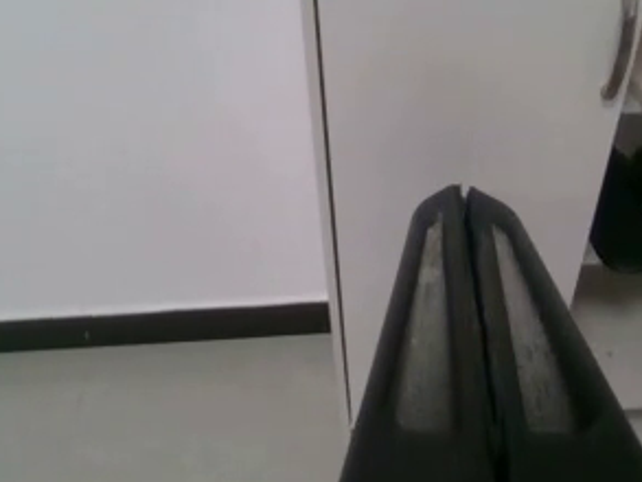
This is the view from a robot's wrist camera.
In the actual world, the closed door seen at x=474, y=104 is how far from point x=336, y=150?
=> Roughly 5.3 inches
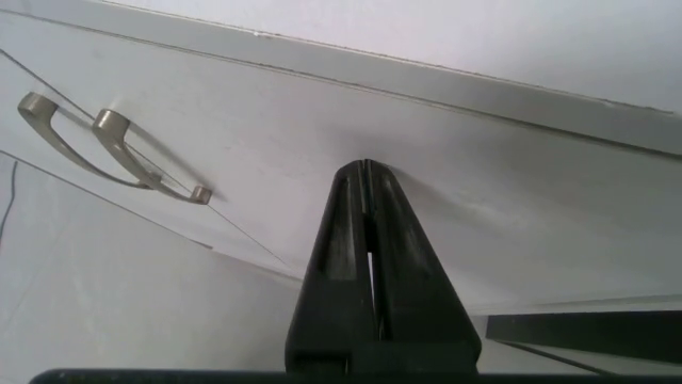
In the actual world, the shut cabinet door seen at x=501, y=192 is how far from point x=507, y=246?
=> Roughly 2.1 inches
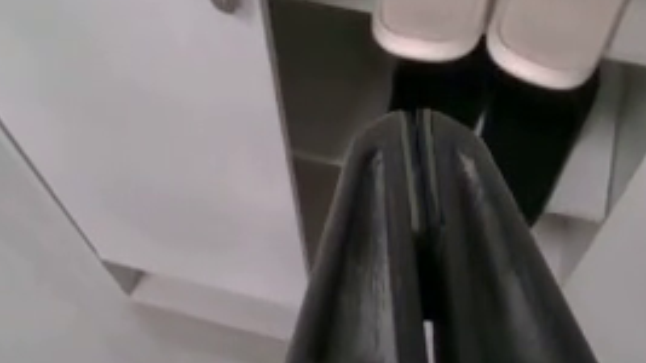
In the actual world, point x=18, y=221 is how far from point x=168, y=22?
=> Roughly 32.4 inches
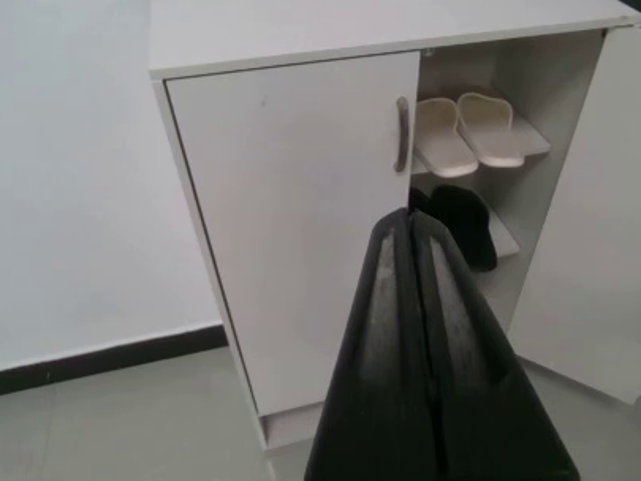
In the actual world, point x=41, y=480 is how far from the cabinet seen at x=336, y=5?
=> Roughly 44.9 inches
